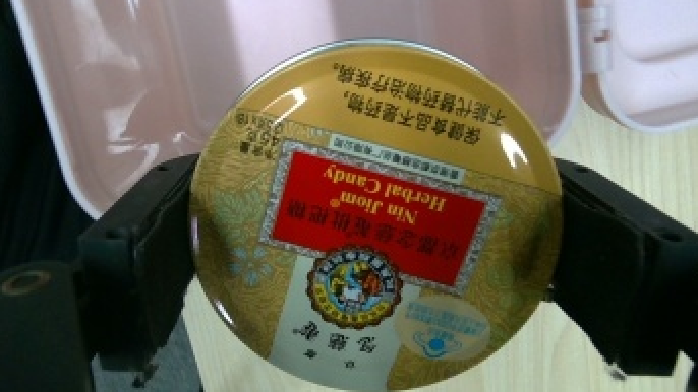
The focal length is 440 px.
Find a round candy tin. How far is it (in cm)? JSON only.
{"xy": [377, 196], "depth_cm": 6.9}
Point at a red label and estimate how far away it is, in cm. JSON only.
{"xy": [349, 206], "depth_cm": 7.0}
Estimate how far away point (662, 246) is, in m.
0.058
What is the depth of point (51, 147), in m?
0.324
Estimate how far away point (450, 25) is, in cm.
24.9
